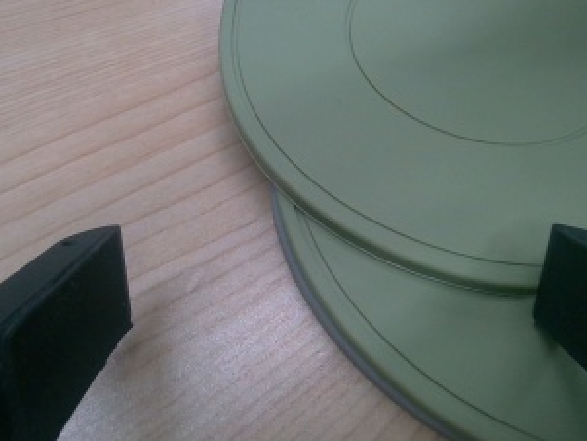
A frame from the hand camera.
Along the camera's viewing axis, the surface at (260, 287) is 11 cm out.
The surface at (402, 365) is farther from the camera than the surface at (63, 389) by 3 cm.
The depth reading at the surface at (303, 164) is 11 cm.
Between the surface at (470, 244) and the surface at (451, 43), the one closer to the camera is the surface at (470, 244).
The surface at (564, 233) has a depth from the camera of 8 cm.
